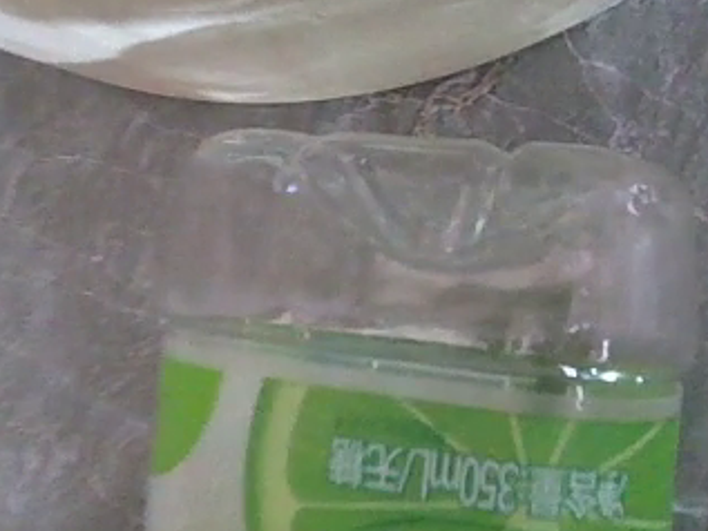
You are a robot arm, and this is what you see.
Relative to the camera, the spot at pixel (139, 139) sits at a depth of 0.152 metres.
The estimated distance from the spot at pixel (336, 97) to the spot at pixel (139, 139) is 0.036 metres.
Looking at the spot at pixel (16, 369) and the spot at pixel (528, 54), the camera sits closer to the spot at pixel (528, 54).
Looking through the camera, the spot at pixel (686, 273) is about 0.125 metres away.
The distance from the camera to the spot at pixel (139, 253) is 0.151 metres.
